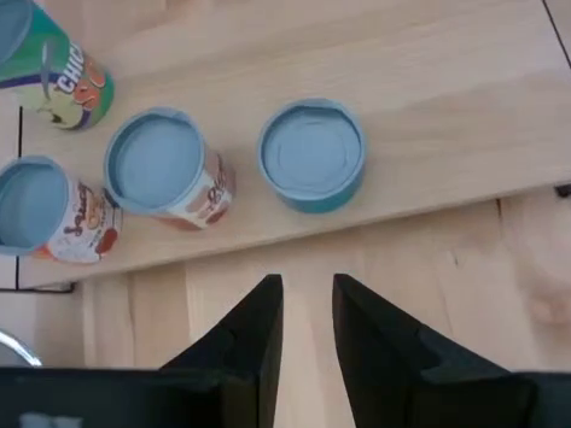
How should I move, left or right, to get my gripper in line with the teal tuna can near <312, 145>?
Confirmed: right.

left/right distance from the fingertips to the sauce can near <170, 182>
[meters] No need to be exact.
My estimate is 0.07 meters left.

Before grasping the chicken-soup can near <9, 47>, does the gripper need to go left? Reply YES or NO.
YES

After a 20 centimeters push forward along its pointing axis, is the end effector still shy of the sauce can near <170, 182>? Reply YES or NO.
NO

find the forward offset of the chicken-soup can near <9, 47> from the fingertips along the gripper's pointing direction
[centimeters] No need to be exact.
17 centimeters along the approach axis.

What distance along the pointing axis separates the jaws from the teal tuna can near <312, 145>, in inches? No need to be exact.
Roughly 6 inches ahead of the tips.

